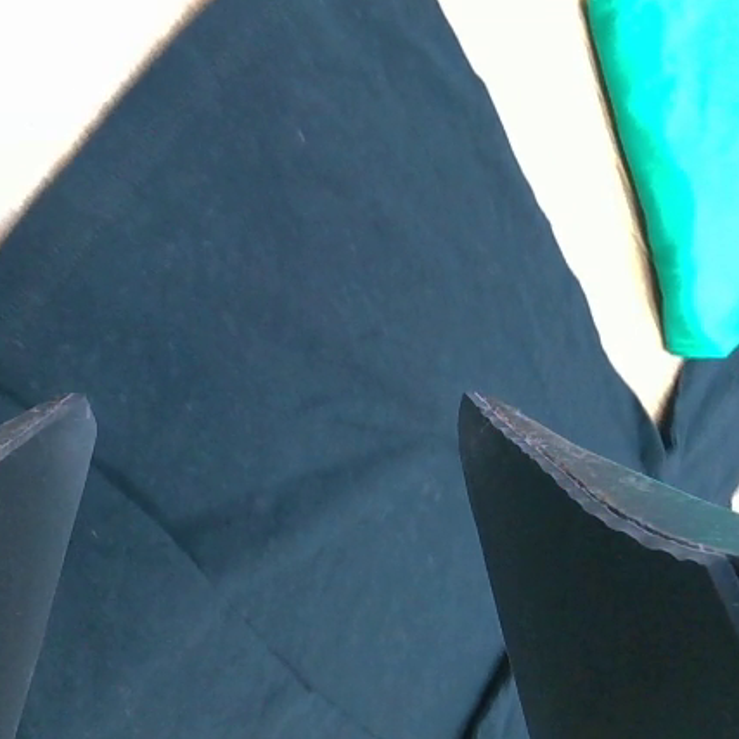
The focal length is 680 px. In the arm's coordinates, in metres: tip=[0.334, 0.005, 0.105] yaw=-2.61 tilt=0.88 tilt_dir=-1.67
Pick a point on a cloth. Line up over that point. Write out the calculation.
Cloth: at (717, 37)
Where the gripper would land: (121, 334)
Gap right in the picture ≈ 0.307 m
Gap up in the picture ≈ 0.119 m
Picture right, in the arm's axes = (cos(yaw), sin(yaw)) = (cos(-2.61), sin(-2.61)) = (-0.862, -0.507)
Picture up, in the arm's axes = (-sin(yaw), cos(yaw)) = (0.507, -0.862)
Move = gap right × picture right + gap up × picture up = 0.307 × (-0.862, -0.507) + 0.119 × (0.507, -0.862) = (-0.204, -0.258) m
New position = tip + move = (0.334, 0.005) + (-0.204, -0.258) = (0.130, -0.253) m
Length of the move = √((-0.204)² + (-0.258)²) = 0.329 m
Lined up before moving (within 0.02 m)? 0.329 ≥ 0.02, so no
